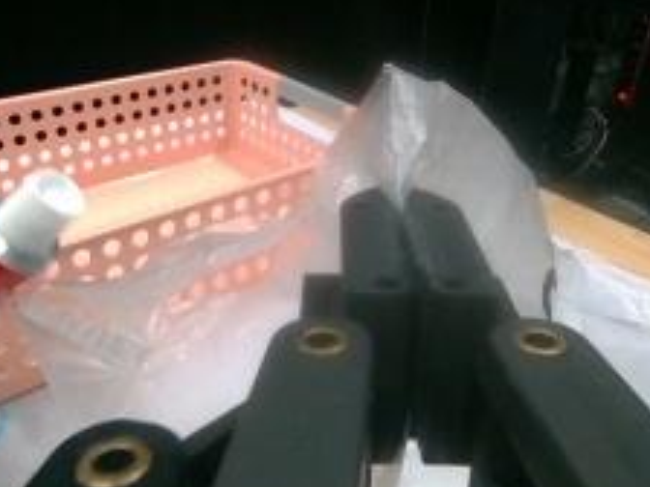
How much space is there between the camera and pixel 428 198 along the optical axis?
110 mm

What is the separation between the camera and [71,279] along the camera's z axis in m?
0.301

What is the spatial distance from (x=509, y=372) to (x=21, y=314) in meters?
0.274

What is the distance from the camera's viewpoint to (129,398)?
0.983ft

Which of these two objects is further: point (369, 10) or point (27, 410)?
point (369, 10)

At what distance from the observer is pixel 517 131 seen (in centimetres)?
168.1

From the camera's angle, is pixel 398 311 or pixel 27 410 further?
pixel 27 410

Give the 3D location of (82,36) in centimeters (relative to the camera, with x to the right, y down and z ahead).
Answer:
(-43.0, -36.9, 111.6)

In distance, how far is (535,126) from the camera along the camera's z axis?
5.664 feet

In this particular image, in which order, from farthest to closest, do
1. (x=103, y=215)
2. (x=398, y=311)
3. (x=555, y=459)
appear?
1. (x=103, y=215)
2. (x=398, y=311)
3. (x=555, y=459)

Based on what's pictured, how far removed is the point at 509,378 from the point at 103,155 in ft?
1.555

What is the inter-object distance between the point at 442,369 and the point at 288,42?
4.782 ft

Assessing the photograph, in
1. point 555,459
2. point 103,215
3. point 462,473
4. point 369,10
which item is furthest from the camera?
point 369,10

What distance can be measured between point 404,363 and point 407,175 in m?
0.044

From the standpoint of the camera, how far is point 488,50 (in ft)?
4.795

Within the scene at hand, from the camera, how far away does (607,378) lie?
65 mm

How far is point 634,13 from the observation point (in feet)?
3.236

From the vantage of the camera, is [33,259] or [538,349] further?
[33,259]

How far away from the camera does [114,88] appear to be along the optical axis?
47.8 cm

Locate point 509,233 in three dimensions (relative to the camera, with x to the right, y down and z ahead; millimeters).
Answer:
(36, -2, 122)

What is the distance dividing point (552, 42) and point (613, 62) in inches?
12.96

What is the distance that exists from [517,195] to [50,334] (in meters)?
0.245

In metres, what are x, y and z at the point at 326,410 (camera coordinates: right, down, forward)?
(0.000, 0.016, 0.061)
